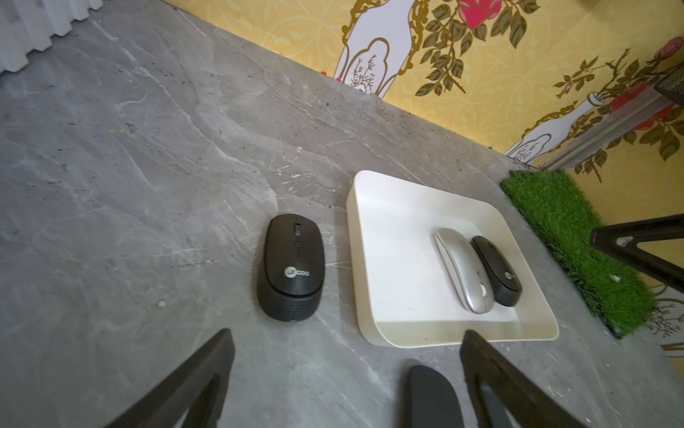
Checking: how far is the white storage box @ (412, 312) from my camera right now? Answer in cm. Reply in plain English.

The white storage box @ (412, 312) is at a depth of 26.9 centimeters.

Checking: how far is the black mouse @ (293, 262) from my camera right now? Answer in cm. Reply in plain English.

The black mouse @ (293, 262) is at a depth of 20.8 centimeters.

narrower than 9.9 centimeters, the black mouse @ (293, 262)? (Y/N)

Y.

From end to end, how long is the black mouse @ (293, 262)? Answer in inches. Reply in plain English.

A ruler laid along the black mouse @ (293, 262) would read about 3.7 inches.

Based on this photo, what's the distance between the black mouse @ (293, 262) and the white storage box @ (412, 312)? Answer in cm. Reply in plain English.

The 3D distance between the black mouse @ (293, 262) and the white storage box @ (412, 312) comes to 15.1 centimeters.

